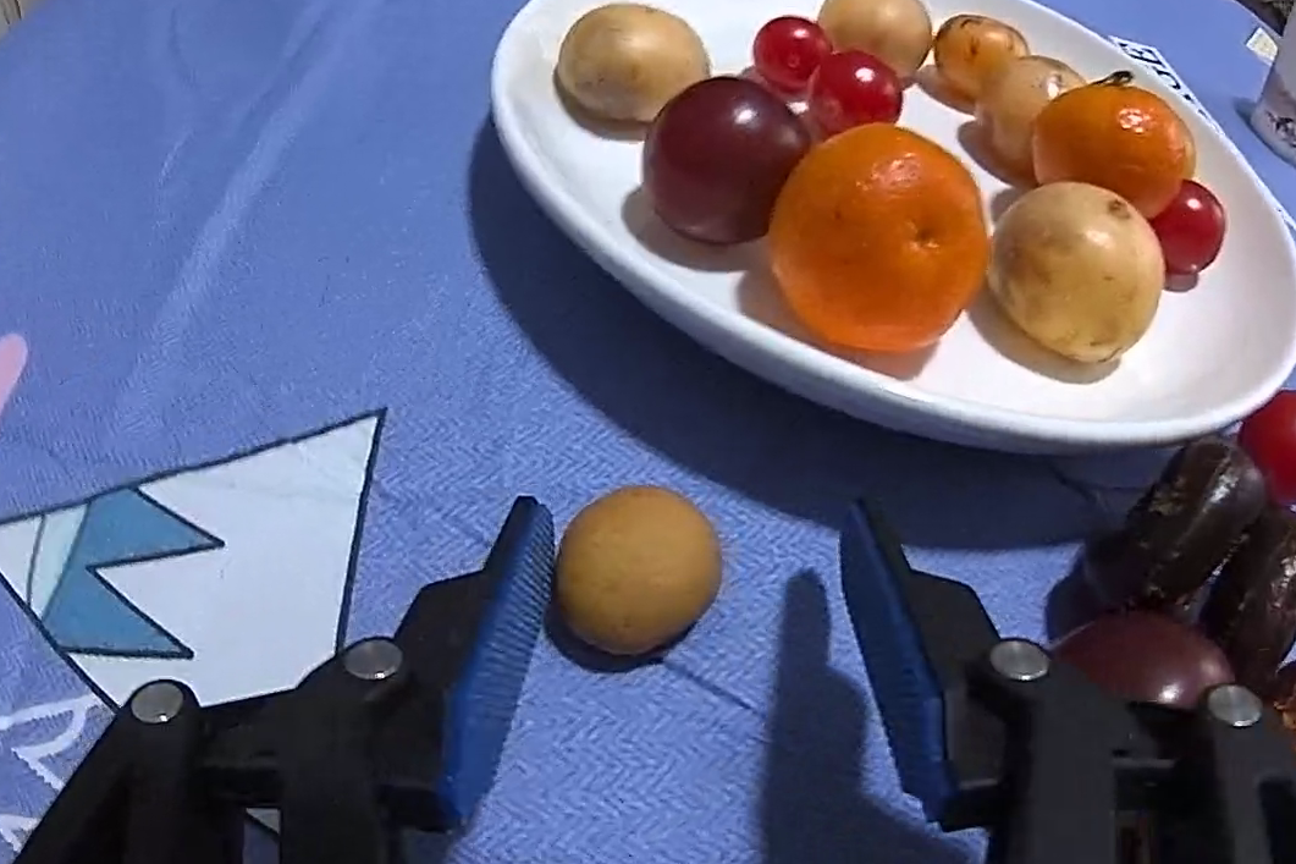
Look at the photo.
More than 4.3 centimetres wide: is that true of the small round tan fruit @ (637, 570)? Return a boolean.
false
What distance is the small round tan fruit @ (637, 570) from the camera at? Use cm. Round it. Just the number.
11
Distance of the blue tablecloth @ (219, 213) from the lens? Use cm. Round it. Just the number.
18
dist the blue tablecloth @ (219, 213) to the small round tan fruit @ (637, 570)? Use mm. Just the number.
163
